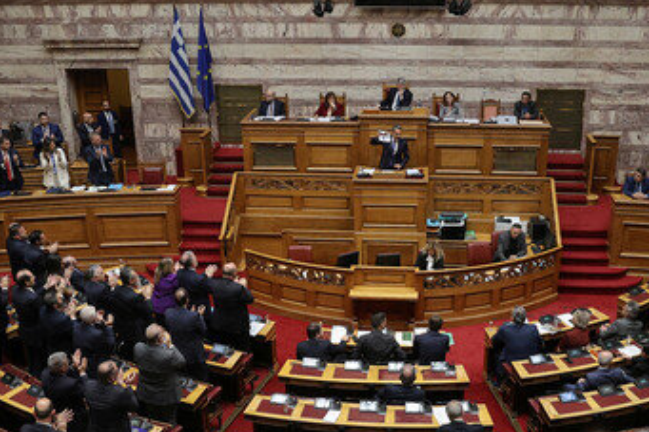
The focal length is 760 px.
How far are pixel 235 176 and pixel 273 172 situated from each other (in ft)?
2.11

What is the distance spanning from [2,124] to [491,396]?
12.7m

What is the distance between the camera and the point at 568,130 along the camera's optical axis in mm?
15740

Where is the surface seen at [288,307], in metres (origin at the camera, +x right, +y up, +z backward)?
(-0.53, -1.36, -11.35)

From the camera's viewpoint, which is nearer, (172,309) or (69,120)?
(172,309)

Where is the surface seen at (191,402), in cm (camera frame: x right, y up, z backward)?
(-135, -190, -786)

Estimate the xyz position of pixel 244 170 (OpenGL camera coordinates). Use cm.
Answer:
(-139, 80, -1349)

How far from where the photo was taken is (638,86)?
15.3 meters

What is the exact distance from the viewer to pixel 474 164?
42.2 feet

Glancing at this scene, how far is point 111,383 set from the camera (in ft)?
21.7

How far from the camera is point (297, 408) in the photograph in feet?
24.9

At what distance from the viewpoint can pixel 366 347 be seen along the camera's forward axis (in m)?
8.64

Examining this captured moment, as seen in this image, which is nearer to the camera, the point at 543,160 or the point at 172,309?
the point at 172,309

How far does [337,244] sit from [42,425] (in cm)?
728

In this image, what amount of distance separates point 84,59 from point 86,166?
3.18 meters

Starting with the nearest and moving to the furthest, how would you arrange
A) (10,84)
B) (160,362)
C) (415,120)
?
(160,362) < (415,120) < (10,84)

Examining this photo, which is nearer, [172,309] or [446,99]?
[172,309]

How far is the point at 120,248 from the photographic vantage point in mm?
12892

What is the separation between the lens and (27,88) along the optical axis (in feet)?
55.1

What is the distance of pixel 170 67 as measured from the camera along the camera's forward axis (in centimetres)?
1581

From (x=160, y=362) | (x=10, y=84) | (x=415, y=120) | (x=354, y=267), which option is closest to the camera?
(x=160, y=362)

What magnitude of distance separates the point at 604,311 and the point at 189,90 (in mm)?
9258

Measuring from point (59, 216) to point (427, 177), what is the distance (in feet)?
19.6
